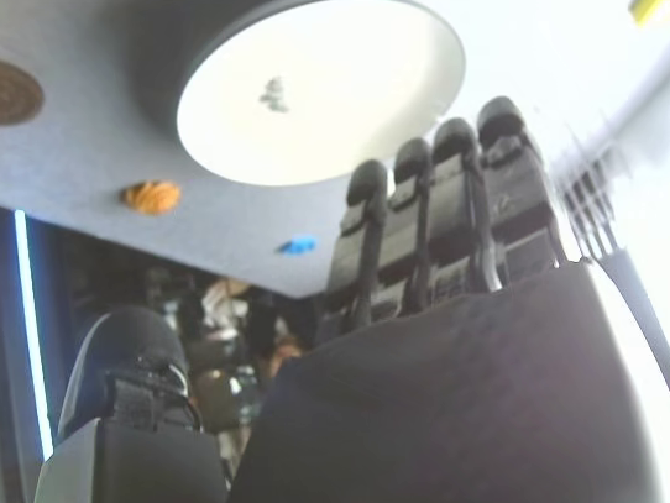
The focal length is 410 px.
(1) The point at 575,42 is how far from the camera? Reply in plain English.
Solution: Somewhere near 31.4 cm.
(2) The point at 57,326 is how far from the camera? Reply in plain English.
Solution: Somewhere near 58.9 cm.
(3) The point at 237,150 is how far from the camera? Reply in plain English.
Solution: Somewhere near 31.4 cm.
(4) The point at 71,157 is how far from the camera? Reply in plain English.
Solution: Somewhere near 29.6 cm.
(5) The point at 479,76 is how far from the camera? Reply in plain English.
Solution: Somewhere near 32.6 cm.
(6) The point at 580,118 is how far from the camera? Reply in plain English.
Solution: Somewhere near 45.9 cm.
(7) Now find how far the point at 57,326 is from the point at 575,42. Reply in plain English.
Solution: My estimate is 68.9 cm.
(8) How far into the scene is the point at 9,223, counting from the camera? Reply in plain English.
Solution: Close to 58.3 cm.
